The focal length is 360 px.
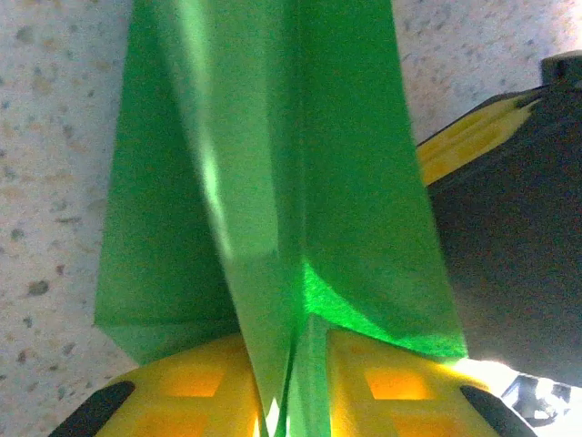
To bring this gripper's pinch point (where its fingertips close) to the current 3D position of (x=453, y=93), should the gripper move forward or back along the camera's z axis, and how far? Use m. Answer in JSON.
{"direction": "forward", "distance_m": 0.031}

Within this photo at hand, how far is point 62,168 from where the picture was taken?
70 mm

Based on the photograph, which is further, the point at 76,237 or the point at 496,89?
the point at 496,89

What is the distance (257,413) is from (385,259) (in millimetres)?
44

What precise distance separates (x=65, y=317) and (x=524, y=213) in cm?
9.7

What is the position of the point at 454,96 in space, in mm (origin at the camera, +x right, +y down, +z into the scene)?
(58, -43, 125)

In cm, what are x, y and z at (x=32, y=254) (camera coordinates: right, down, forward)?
(-5.2, 0.7, 7.1)

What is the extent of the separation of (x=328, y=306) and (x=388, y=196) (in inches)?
1.44

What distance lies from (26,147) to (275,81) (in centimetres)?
5.0

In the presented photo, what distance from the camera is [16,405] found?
0.253ft

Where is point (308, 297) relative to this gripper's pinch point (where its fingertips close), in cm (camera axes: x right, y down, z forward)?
(0.4, -1.2, 0.7)

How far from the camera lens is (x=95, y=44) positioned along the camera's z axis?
67mm

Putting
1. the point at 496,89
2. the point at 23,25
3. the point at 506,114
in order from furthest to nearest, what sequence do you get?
the point at 496,89 → the point at 506,114 → the point at 23,25

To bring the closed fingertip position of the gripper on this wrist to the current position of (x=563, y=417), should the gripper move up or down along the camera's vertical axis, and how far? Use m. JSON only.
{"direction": "down", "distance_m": 0.122}

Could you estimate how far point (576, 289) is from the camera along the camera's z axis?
0.066 meters

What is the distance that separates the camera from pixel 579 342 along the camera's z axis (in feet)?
0.230

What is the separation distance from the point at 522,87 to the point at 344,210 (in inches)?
4.43

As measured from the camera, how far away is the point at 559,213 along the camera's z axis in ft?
0.205

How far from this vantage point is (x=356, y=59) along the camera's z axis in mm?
82

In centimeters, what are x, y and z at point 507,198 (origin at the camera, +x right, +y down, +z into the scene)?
(4.0, -0.4, 6.5)

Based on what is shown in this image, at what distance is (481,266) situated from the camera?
72mm

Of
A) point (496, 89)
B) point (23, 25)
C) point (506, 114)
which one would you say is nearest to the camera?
point (23, 25)

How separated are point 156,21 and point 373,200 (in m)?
0.060

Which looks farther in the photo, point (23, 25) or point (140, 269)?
point (140, 269)

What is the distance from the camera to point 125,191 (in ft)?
0.252

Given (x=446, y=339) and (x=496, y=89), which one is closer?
(x=446, y=339)

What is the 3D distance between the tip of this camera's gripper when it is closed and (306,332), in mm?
7
